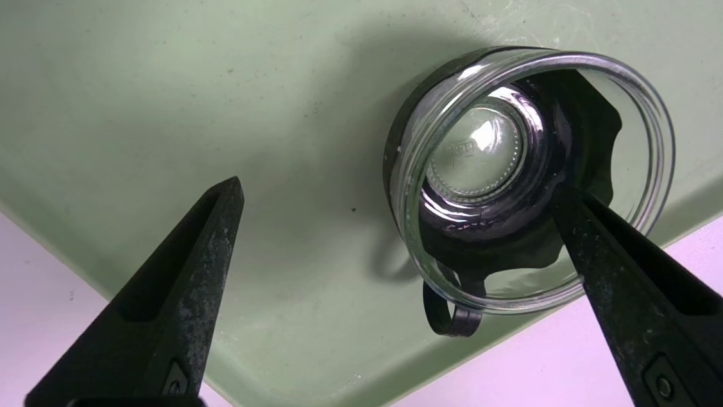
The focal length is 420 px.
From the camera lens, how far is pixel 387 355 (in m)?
0.191

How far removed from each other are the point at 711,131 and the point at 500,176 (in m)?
0.093

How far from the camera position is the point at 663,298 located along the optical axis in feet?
0.255

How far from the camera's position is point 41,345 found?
0.547 feet

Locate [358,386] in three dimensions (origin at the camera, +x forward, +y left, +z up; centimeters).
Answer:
(19.5, 0.1, -8.7)

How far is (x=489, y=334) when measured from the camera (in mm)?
187

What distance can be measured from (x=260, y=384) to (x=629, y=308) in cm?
15.6

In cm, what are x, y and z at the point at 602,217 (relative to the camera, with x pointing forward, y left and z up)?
(10.3, -6.1, -0.3)

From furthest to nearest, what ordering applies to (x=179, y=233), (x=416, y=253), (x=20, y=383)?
1. (x=20, y=383)
2. (x=416, y=253)
3. (x=179, y=233)

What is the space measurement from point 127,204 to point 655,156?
170 mm

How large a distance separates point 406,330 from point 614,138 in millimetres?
113

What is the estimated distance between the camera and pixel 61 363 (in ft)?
0.214

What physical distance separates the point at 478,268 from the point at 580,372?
125 millimetres

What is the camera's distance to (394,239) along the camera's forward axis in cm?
16.8

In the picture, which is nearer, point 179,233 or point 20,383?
point 179,233

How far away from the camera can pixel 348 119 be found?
0.483ft

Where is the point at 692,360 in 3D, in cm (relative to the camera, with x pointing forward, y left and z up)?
(6.8, -5.6, -2.7)

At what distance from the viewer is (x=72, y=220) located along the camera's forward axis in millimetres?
147

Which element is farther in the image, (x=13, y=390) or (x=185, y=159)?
(x=13, y=390)

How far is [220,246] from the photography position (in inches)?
4.00

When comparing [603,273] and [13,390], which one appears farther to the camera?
[13,390]

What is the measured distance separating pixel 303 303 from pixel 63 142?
0.104 metres

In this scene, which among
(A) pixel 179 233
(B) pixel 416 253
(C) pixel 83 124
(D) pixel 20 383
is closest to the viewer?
(A) pixel 179 233
